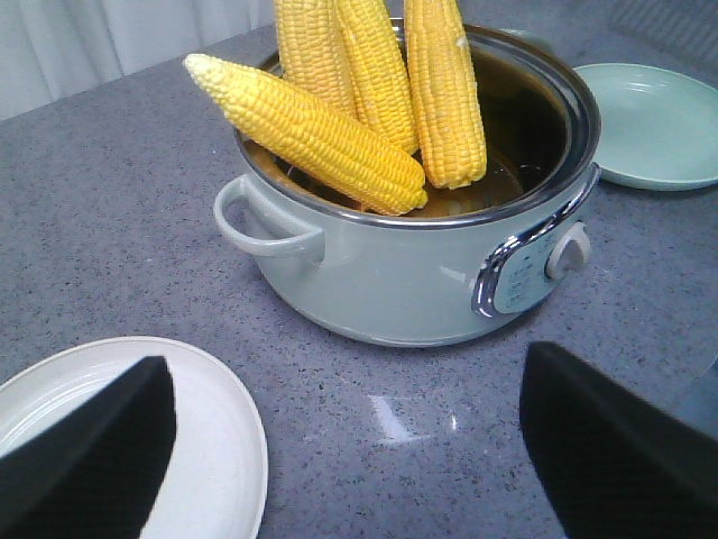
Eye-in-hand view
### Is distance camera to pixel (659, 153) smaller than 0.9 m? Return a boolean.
true

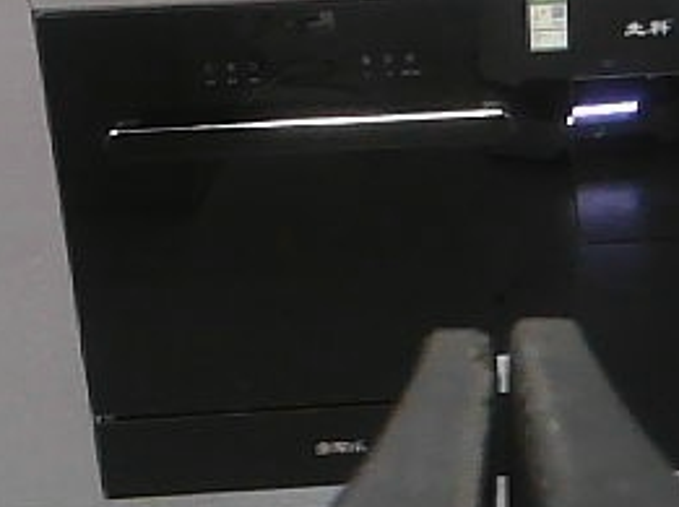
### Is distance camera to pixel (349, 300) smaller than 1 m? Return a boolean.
false

